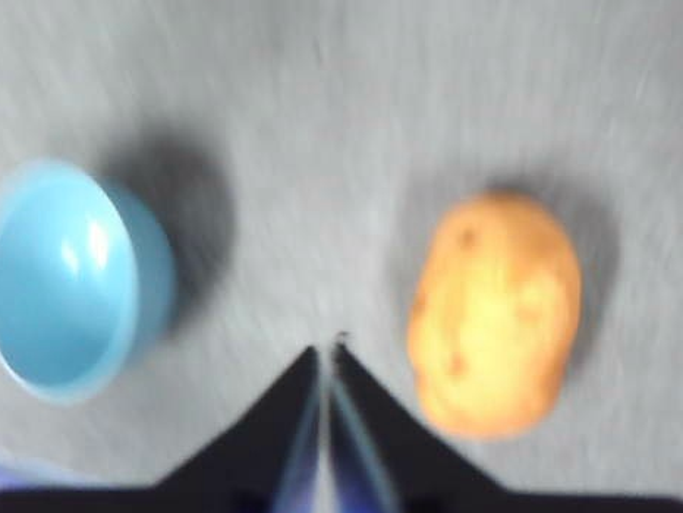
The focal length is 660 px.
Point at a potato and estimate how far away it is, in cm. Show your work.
Position in the image: (494, 314)
Edge pixels: (463, 437), (526, 197)
Size in pixels = √((526 − 463)² + (437 − 197)²) = 248 px
Real size ≈ 9.5 cm
Depth = focal length × real size / size in pixels = 660 × 9.5 / 248 = 25.3 cm
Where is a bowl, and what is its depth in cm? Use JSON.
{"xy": [71, 280], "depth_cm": 40.2}
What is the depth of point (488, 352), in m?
0.238
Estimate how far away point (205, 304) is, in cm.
36.6
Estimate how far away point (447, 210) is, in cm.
29.9
